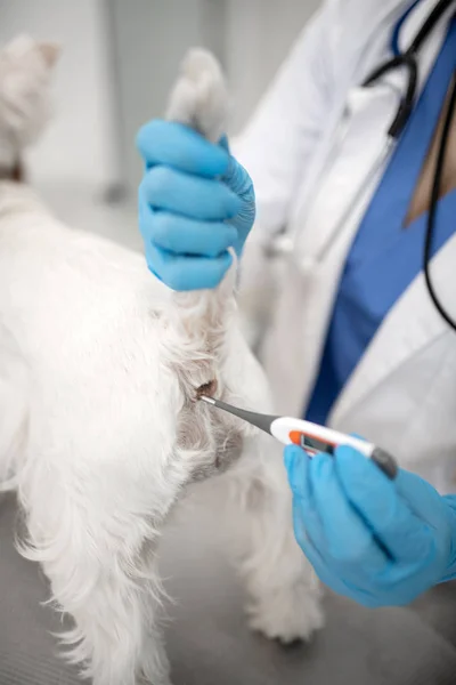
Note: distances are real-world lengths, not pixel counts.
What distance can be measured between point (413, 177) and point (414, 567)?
0.55 metres

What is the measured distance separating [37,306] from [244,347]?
0.23 meters

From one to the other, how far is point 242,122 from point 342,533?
5.71 feet

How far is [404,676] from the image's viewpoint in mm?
563

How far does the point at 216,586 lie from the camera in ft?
2.14

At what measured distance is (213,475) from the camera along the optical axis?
1.68ft

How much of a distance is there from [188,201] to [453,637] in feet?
1.99

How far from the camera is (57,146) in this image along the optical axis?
2047mm

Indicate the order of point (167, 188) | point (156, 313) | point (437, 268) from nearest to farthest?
1. point (167, 188)
2. point (156, 313)
3. point (437, 268)

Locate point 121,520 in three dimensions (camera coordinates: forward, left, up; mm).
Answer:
(446, 96, -160)

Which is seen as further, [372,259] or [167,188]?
[372,259]

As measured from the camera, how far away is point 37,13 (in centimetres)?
169

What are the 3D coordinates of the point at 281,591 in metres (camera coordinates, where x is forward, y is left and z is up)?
(0.64, -0.07, -0.32)

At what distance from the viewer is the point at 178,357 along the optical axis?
1.47 feet

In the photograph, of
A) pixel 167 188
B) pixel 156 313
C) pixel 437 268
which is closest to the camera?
pixel 167 188

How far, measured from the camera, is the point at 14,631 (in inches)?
21.6

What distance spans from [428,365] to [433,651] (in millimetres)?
348

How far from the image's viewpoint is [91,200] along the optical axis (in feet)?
6.89

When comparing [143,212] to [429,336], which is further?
[429,336]

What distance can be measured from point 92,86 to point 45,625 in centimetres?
191

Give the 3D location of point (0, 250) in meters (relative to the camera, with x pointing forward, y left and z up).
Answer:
(0.64, 0.29, 0.12)

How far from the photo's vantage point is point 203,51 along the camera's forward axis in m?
0.36
